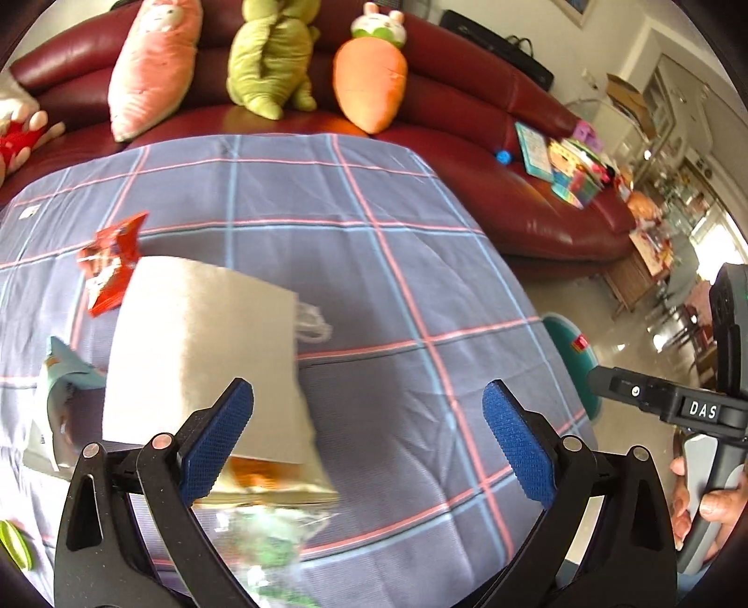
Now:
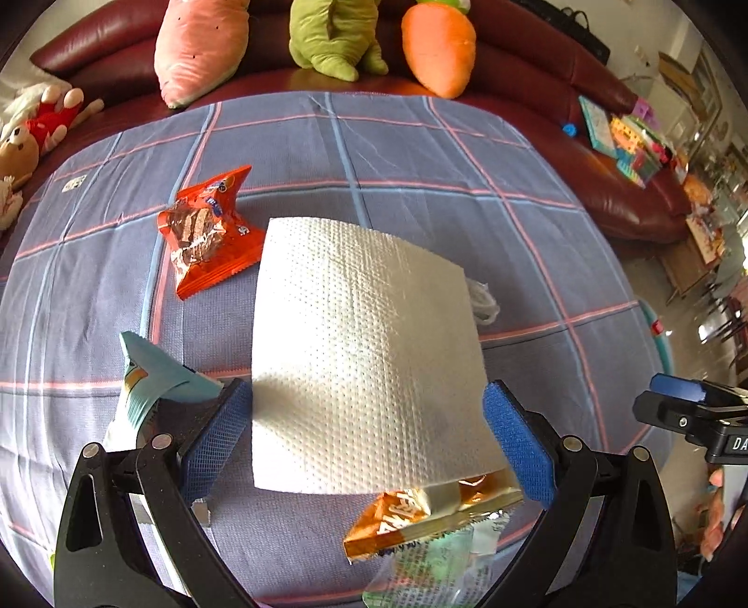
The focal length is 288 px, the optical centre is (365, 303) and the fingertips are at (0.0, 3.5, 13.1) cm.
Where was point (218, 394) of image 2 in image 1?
[104, 385]
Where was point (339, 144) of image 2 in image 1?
[231, 186]
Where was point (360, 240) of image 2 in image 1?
[196, 273]
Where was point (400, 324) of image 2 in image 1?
[201, 336]
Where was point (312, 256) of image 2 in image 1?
[157, 287]
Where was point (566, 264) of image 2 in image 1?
[437, 285]
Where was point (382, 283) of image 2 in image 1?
[200, 304]
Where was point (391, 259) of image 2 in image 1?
[216, 287]
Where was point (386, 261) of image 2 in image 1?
[210, 289]
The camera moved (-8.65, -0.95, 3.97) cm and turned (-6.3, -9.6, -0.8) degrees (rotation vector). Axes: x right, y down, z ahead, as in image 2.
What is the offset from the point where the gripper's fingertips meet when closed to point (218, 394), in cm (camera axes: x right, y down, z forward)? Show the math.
Same point in image 1: (104, 385)
Lens distortion: too large to triangulate
Estimated depth ≈ 13.7 cm
Right of the camera ≈ -8.1 cm
Down from the camera ≈ 5.0 cm
Offset = (right, down, depth) - fingertips = (-8.1, 5.0, 13.7) - (0.0, 3.5, 13.1) = (-8.1, 1.5, 0.6) cm
Between the fingers? no
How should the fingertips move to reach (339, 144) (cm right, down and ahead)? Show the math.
Same point in image 1: (231, 186)
Lens distortion: too large to triangulate
Estimated depth ≈ 28.4 cm
Right of the camera ≈ -2.9 cm
Down from the camera ≈ -17.8 cm
Offset = (right, down, depth) - fingertips = (-2.9, -17.8, 28.4) - (0.0, 3.5, 13.1) = (-2.9, -21.3, 15.3) cm
Between the fingers? no
